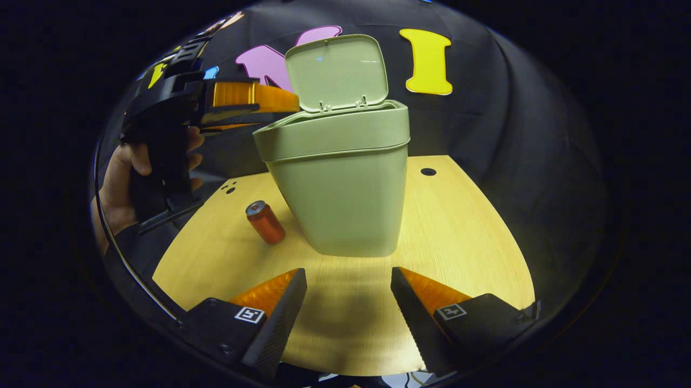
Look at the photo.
closer one? the can at <265, 221> / the bin at <340, 183> -> That's the bin.
closer one? the raised lid at <336, 73> / the spot at <468, 180> -> That's the raised lid at <336, 73>.
closer one? the spot at <235, 157> / the spot at <310, 96> -> That's the spot at <310, 96>.
closer one? the spot at <404, 288> / the table at <459, 237> -> That's the spot at <404, 288>.
closer one? the spot at <340, 272> / the spot at <425, 95> -> That's the spot at <340, 272>.
In this picture, how far from the camera is the spot at <303, 231>? -> Estimated at 30.8 centimeters.
need distance the raised lid at <336, 73> to the bin at <340, 183> -> It comes to 25.9 centimeters.
